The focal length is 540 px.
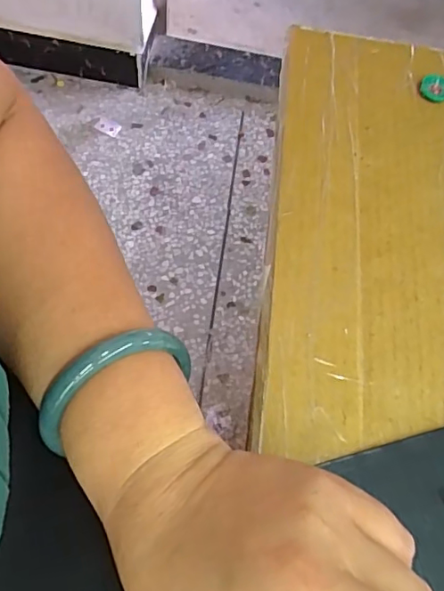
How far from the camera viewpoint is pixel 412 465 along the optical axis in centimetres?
24.6

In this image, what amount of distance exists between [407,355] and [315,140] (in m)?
0.142

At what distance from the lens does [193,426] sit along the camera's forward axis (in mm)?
221

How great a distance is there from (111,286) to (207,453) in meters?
0.084

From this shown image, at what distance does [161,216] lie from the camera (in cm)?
118.4

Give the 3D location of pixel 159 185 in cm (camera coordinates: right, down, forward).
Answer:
(-14.2, -24.9, 121.6)

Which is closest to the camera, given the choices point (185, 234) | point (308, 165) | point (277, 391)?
point (277, 391)

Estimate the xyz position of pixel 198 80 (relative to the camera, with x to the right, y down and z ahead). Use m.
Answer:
(-0.057, -0.522, 1.301)

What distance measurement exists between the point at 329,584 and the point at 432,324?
159 millimetres

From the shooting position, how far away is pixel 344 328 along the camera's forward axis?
274mm

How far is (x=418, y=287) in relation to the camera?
286mm

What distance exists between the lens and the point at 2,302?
0.233 m

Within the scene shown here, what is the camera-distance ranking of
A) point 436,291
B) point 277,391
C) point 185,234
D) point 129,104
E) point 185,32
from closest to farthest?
point 277,391, point 436,291, point 185,234, point 129,104, point 185,32

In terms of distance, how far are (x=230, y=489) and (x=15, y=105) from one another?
19.3 centimetres

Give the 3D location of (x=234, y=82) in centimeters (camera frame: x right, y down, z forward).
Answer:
(3.1, -51.5, 129.4)

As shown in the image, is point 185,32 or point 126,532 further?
point 185,32

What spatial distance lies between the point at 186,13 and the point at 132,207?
2.082 ft

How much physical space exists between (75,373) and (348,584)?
0.126 m

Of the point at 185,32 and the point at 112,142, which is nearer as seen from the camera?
the point at 112,142

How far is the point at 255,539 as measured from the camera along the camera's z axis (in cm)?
17.3

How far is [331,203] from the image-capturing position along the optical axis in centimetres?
30.6

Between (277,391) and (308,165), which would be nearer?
(277,391)

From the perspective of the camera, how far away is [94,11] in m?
1.134
